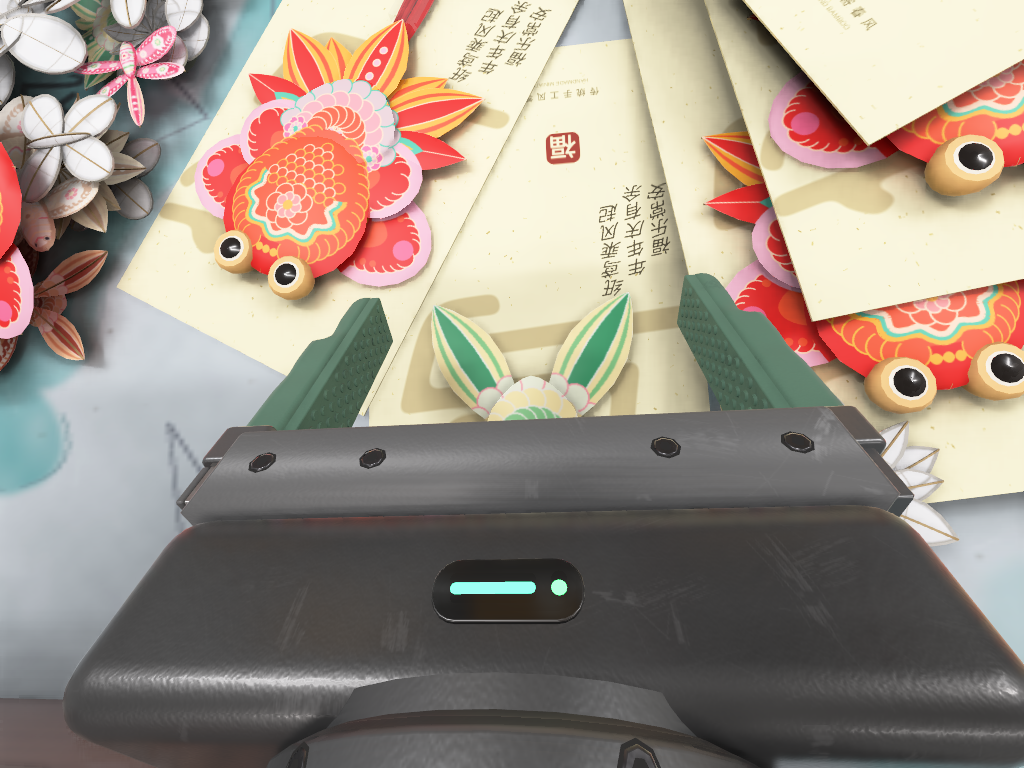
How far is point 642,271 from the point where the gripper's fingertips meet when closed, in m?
0.07

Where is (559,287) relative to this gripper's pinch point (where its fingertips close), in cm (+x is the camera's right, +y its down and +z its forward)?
(1.6, -1.7, 3.7)

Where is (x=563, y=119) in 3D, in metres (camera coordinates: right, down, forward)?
(0.025, -0.131, 0.210)

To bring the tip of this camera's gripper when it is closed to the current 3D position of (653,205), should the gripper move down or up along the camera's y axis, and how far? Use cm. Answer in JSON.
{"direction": "up", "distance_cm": 5.6}

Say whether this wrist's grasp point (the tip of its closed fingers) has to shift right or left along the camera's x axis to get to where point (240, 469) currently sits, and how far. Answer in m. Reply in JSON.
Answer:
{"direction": "left", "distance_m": 0.055}

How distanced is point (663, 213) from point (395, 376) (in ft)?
0.48

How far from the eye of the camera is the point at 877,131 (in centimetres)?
15.1

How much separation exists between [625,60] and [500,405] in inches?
7.19

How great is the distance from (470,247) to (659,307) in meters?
0.09

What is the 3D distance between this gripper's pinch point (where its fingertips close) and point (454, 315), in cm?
5.1

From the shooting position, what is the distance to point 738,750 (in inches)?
1.69

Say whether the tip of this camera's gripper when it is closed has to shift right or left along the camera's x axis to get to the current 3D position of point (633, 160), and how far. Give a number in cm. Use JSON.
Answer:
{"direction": "right", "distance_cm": 5.2}

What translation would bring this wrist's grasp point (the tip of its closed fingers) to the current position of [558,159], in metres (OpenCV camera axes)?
(0.016, -0.082, 0.046)

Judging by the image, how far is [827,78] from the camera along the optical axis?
15.8 centimetres

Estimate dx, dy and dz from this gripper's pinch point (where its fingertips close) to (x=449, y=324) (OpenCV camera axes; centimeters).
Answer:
(-3.6, 0.0, 3.8)

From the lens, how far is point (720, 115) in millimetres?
194

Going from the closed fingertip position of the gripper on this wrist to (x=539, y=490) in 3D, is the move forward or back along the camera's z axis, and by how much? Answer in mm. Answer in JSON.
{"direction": "back", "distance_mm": 95}

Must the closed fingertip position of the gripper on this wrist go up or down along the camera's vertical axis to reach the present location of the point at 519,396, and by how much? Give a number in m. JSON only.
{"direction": "down", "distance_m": 0.034}

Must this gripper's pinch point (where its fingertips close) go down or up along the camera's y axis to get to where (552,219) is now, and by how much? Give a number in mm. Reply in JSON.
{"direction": "up", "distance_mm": 51}

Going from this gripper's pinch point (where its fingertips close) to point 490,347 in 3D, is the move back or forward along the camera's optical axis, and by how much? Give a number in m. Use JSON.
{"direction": "forward", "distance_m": 0.034}
